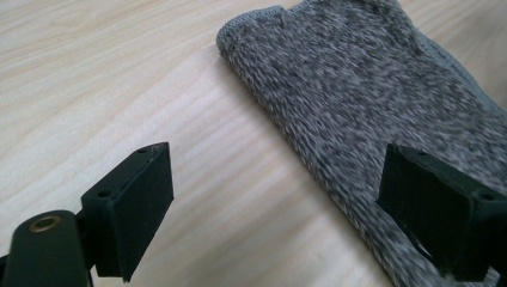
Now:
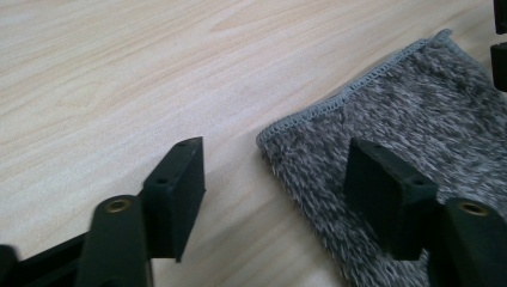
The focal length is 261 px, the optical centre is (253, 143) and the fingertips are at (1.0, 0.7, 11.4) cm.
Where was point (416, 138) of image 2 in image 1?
[342, 45]
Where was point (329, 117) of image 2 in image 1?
[270, 20]
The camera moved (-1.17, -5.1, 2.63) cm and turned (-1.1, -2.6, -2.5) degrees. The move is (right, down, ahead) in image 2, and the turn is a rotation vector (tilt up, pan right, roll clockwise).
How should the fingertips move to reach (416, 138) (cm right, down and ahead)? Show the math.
In image 1: (342, 45)
Lens distortion: small
Without the rotation = (342, 45) rotated by (1.1, 2.6, 2.5) degrees = (361, 42)
Disparity in y = 42 - 138 = -96 px
Pixels from centre = 42 - 143 = -101 px
Depth = (focal length · move down - pixels from centre · move ahead) / disparity = (261 · (-5.1) - (-101) · 2.63) / (-96) = (-1331.1 - (-265.63)) / (-96) = -1065.47 / (-96) = 11.1 cm
Right of the camera = (x - centre x) · depth / focal length = (416 - 253) · 11.1 / 261 = 6.9 cm
Down from the camera = (y - centre y) · depth / focal length = (138 - 143) · 11.1 / 261 = -0.2 cm
Offset = (right, down, depth) - fingertips = (6.9, -0.2, 11.1) - (1.0, 0.7, 11.4) = (5.9, -0.9, -0.3) cm
If I closed now, would that point be between the fingertips? no
